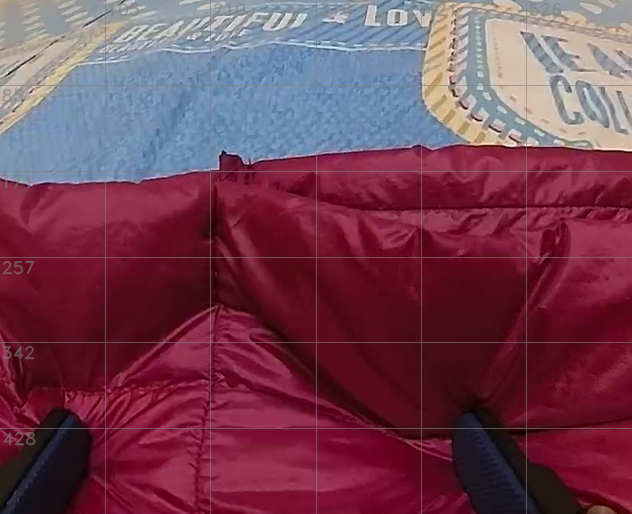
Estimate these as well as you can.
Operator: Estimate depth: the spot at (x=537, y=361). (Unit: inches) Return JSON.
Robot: {"result_in": 3.7}
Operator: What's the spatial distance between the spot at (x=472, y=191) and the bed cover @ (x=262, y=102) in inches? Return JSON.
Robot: {"result_in": 7.1}
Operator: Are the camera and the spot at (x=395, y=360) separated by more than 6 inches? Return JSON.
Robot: {"result": false}
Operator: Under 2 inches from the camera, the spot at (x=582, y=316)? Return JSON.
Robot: {"result": false}
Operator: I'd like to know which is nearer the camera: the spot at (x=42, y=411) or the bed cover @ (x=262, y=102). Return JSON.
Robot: {"result": "spot at (x=42, y=411)"}
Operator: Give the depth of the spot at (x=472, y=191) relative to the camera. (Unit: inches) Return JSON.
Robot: {"result_in": 4.1}
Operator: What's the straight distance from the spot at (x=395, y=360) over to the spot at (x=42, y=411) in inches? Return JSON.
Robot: {"result_in": 3.4}
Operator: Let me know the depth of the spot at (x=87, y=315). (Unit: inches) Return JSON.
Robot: {"result_in": 4.0}
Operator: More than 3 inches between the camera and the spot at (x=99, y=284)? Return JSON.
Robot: {"result": true}
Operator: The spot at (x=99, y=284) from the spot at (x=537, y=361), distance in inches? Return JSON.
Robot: {"result_in": 3.8}
